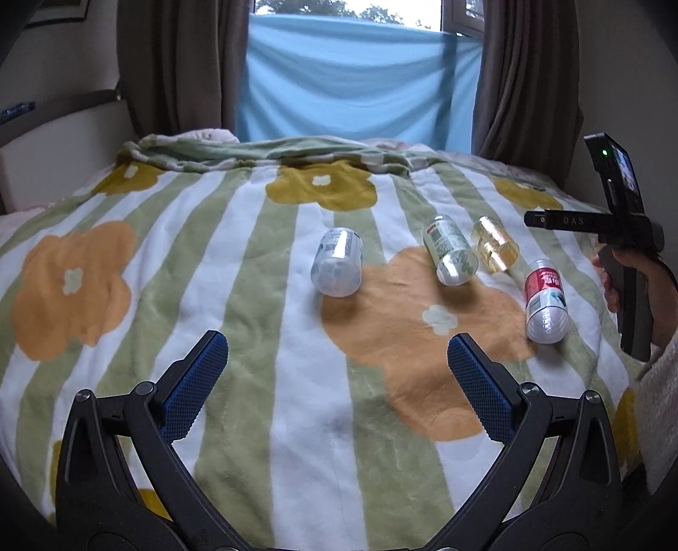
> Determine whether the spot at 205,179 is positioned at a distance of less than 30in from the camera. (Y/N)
Y
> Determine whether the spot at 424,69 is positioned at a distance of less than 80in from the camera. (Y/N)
Y
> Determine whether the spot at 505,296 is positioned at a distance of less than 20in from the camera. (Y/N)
Y
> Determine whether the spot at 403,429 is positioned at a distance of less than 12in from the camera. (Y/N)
Y
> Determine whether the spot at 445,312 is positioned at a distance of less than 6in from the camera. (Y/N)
N
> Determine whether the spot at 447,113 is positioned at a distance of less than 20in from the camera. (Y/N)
N
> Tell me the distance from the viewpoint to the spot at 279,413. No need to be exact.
7in from the camera.
